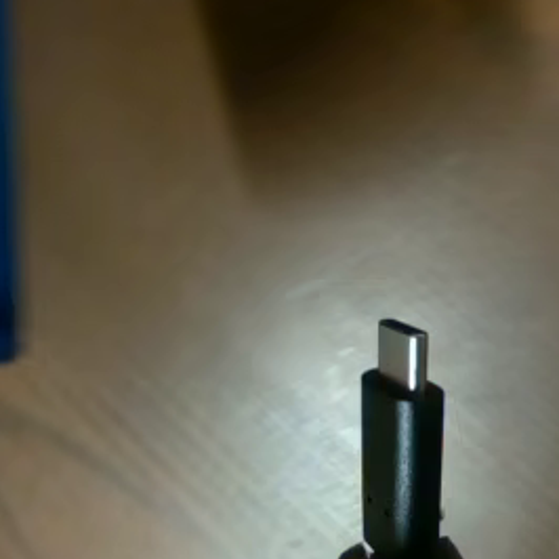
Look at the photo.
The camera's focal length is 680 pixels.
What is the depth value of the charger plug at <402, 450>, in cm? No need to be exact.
8 centimeters
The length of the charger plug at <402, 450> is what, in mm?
29 millimeters
